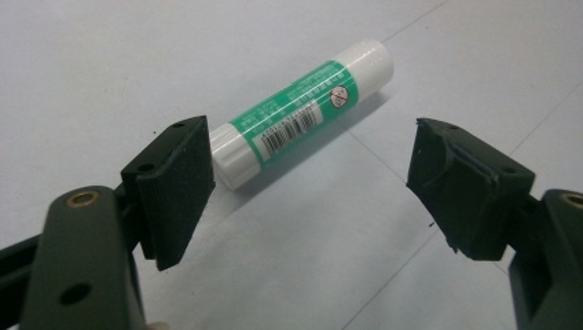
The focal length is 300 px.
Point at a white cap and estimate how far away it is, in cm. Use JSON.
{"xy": [367, 59], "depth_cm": 14.0}
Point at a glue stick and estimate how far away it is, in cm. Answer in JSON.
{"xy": [253, 139], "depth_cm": 11.9}
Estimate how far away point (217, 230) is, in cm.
12.6
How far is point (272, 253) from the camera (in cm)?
12.2
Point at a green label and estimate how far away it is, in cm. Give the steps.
Location: (275, 124)
Edge pixels: (284, 89), (313, 131)
Size in pixels = √((313 - 284)² + (131 - 89)²) = 51 px
Real size ≈ 2.2 cm
Depth = focal length × real size / size in pixels = 300 × 2.2 / 51 = 12.9 cm
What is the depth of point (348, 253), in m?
0.12
